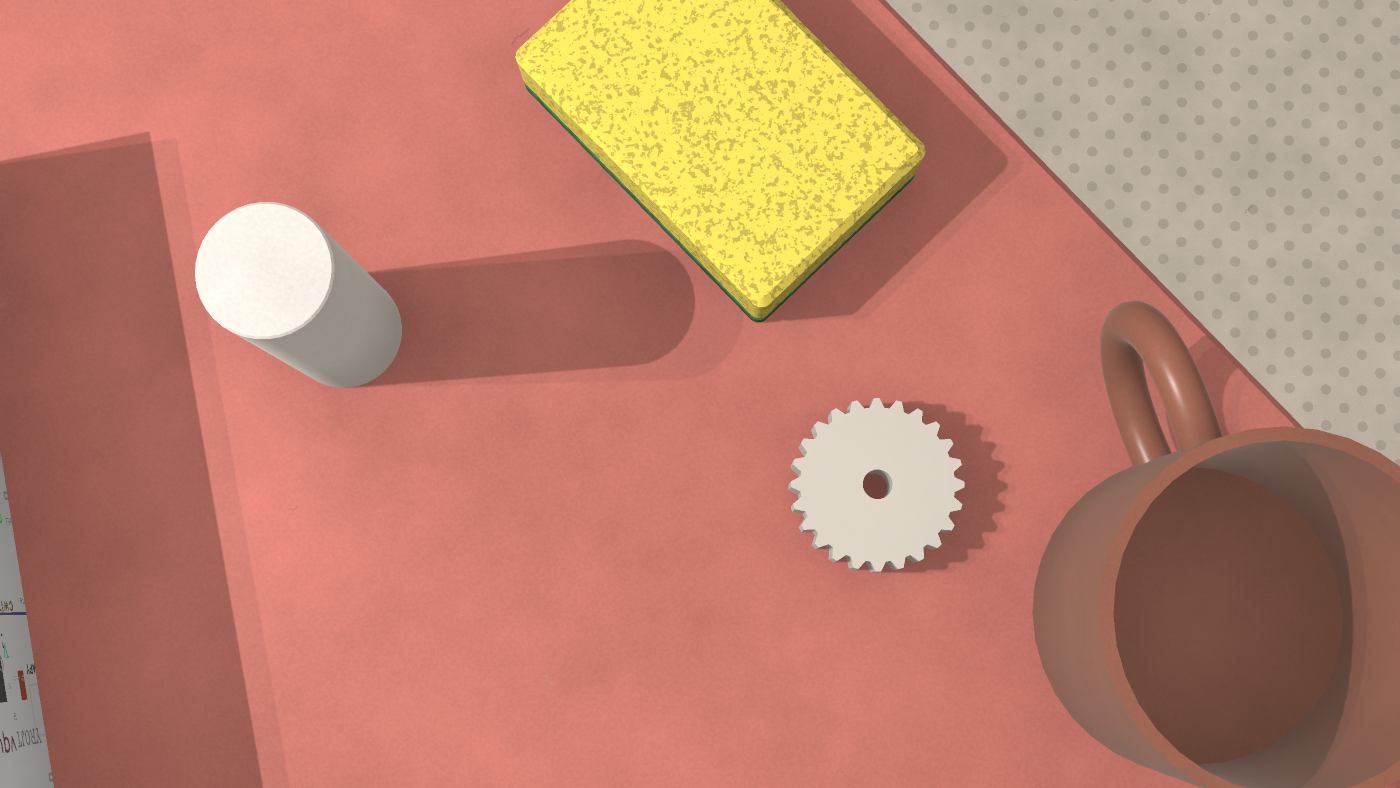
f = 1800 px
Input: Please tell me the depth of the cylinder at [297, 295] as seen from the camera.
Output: 0.379 meters.
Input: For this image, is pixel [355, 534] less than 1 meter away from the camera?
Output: Yes.
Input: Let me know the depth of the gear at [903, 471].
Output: 0.447 meters.
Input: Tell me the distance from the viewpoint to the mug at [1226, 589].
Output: 0.452 meters.
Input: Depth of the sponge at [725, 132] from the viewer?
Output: 0.443 meters.
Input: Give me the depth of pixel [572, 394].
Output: 0.463 meters.
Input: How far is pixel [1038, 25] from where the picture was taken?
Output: 1.144 meters.
